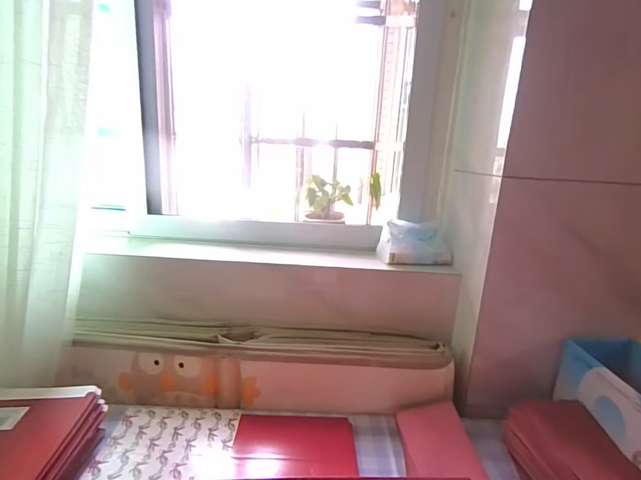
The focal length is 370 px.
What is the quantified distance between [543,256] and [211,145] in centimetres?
82.7

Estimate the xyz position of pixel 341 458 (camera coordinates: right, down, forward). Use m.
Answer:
(0.030, 0.314, 0.528)

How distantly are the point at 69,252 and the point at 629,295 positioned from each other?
2.963 ft

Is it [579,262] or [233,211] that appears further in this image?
[233,211]

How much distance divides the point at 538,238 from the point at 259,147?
2.481 feet

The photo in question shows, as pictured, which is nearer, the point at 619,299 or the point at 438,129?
the point at 619,299

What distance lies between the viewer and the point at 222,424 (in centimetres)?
56.7

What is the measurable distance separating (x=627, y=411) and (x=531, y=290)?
0.191 m

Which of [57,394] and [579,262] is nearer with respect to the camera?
[57,394]

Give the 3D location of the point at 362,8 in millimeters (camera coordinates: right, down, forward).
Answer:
(120, -658, 1041)

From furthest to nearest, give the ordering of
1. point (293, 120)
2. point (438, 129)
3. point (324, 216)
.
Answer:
1. point (293, 120)
2. point (324, 216)
3. point (438, 129)

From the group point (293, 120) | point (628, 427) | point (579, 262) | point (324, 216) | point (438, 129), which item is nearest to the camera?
point (628, 427)

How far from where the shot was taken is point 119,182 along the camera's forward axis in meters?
0.702

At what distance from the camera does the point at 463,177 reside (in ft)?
2.242

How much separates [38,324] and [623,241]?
906 millimetres

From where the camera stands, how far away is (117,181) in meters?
0.691

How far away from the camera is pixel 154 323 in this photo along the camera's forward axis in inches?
27.17

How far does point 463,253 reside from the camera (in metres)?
0.672

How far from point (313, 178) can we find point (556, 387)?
2.198 feet

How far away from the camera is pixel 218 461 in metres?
0.504

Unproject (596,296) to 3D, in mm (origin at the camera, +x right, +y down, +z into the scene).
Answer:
(446, 91, 593)

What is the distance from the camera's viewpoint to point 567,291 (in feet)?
1.936

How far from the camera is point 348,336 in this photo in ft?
2.195
